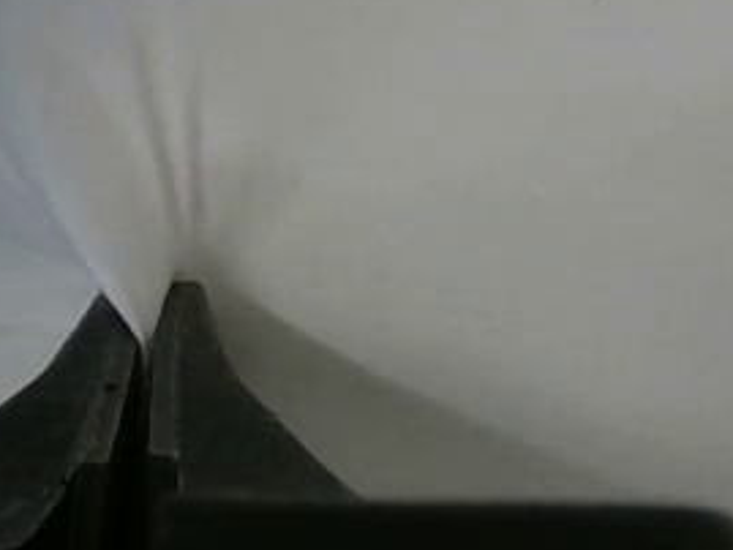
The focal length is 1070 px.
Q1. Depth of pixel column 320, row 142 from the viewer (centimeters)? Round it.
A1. 19 cm

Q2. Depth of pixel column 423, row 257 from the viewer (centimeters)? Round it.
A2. 19 cm

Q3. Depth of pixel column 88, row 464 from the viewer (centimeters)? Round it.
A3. 8 cm

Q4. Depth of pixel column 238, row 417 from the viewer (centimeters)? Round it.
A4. 10 cm

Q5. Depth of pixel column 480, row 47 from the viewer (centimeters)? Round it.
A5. 19 cm

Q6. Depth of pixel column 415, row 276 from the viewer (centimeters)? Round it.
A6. 19 cm

